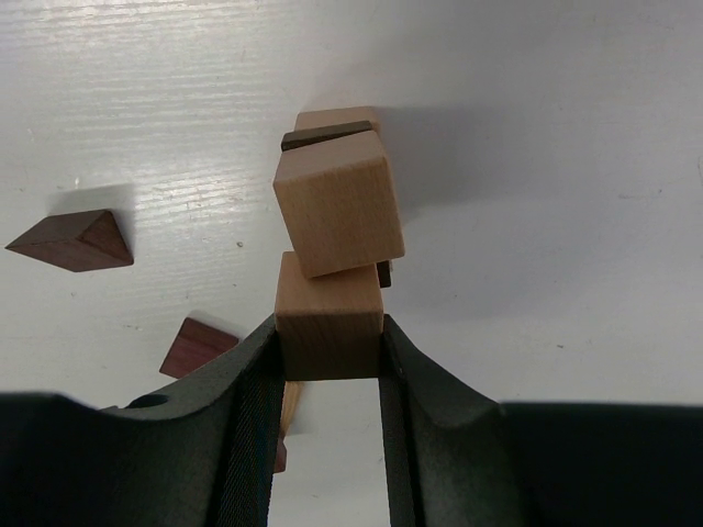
0.01 m wide hole, the tan cube at (327, 315) pass or not
True or false? False.
For the tan cube at (327, 315) and the dark block at (79, 242), which is farther from the camera? The dark block.
